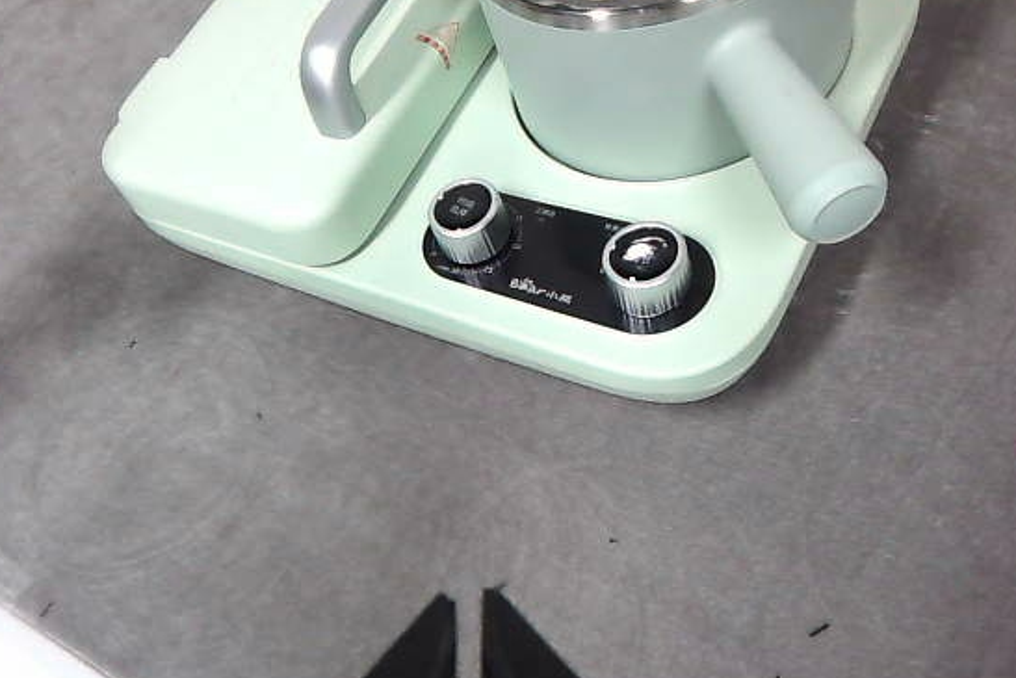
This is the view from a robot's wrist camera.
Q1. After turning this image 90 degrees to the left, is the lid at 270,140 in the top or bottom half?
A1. bottom

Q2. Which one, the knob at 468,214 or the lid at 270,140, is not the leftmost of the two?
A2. the knob

